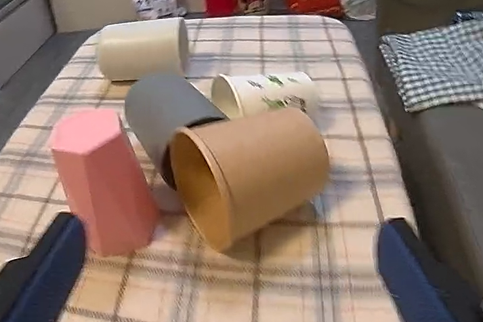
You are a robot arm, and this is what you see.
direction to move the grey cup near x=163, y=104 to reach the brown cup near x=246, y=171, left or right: right
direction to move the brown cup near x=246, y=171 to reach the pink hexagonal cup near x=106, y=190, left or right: left
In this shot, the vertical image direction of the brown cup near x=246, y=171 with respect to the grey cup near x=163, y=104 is down.
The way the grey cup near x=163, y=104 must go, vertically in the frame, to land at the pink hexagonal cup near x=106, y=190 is down.
